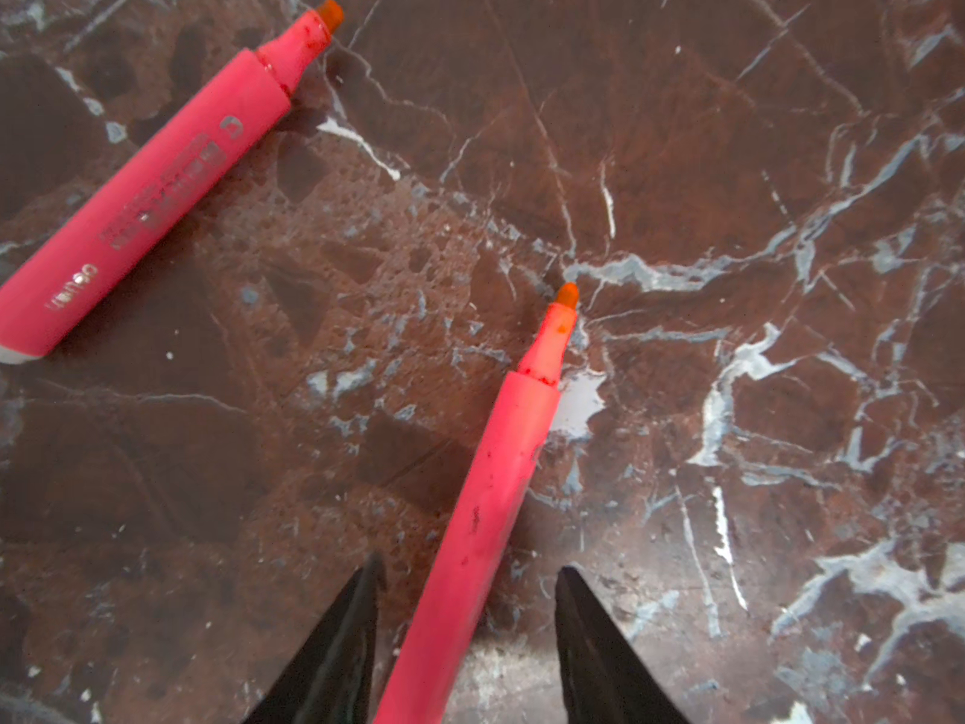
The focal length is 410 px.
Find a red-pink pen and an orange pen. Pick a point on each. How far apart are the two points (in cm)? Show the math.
Red-pink pen: at (28, 315), depth ≈ 10.1 cm
Orange pen: at (514, 435), depth ≈ 9.9 cm
Offset in the image plane ≈ 12.4 cm
Depth offset = 10.1 − 9.9 = 0.2 cm
Total distance = √(offset in the image plane² + depth offset²) = √(12.4² + 0.2²) = 12.4 cm
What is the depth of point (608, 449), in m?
0.112
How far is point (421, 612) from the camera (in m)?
0.100
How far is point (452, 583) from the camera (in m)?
0.098
